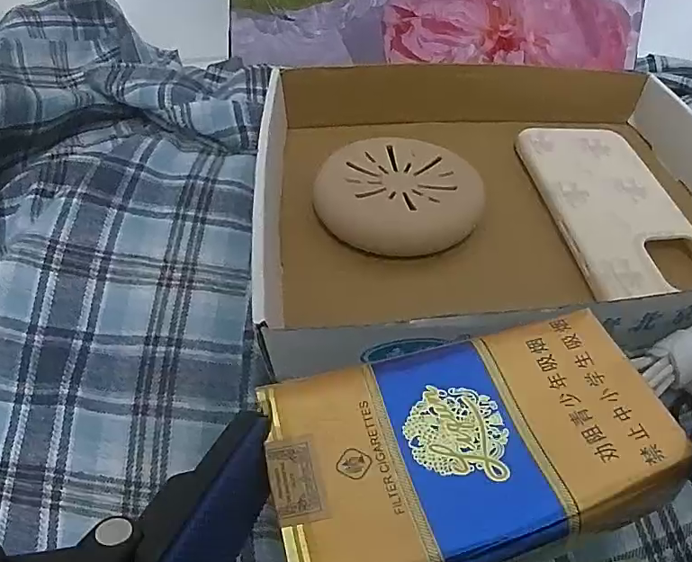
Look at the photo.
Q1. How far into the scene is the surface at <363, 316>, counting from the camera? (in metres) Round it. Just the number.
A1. 0.22

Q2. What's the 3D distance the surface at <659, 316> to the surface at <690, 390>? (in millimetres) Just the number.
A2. 31

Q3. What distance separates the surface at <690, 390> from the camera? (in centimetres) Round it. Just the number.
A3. 17

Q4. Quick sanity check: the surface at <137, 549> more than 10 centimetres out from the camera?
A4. No

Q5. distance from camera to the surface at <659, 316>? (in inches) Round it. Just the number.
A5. 7

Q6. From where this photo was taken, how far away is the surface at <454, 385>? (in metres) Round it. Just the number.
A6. 0.11

